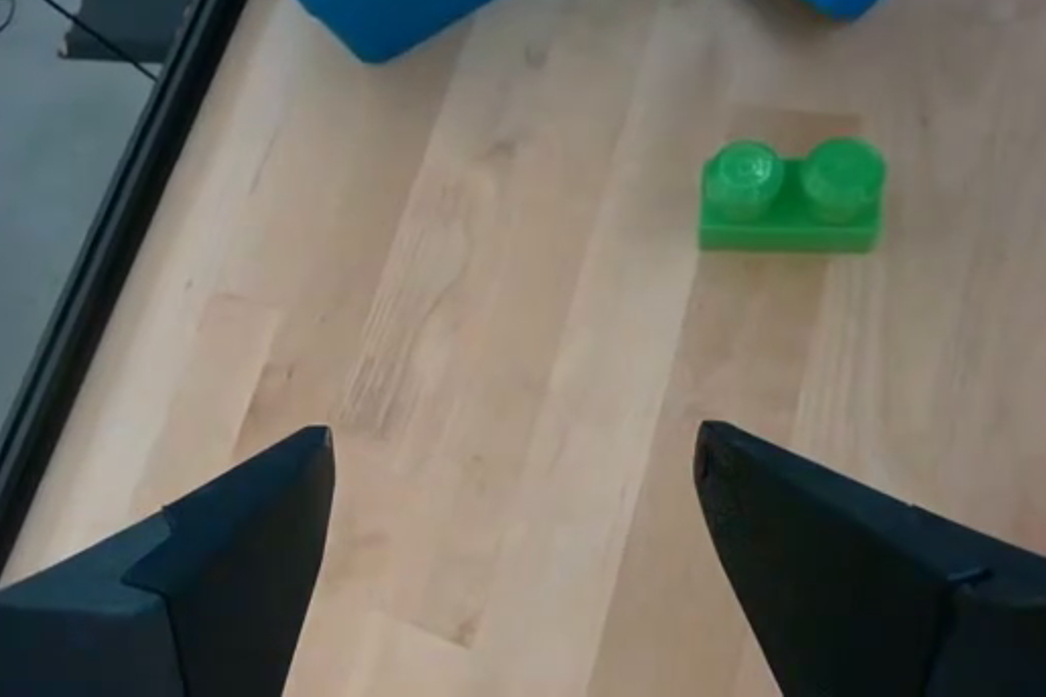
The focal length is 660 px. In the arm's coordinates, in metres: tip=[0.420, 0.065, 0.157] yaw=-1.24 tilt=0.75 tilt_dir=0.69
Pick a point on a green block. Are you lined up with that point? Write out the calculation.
Green block: pixel (791, 196)
Spot straight below the gripper: (620, 521)
Gap right in the image ≈ 0.073 m
Gap up in the image ≈ 0.111 m
Image right, in the arm's axes = (cos(yaw), sin(yaw)) = (cos(-1.24), sin(-1.24)) = (0.325, -0.946)
Image up, in the arm's axes = (-sin(yaw), cos(yaw)) = (0.946, 0.325)
Move = gap right × image right + gap up × image up = 0.073 × (0.325, -0.946) + 0.111 × (0.946, 0.325) = (0.129, -0.033) m
Goal = tip + move = (0.420, 0.065) + (0.129, -0.033) = (0.549, 0.032) m
Length of the move = √(0.129² + (-0.033)²) = 0.133 m
Lined up (within 0.02 m)? 0.133 ≥ 0.02, so no
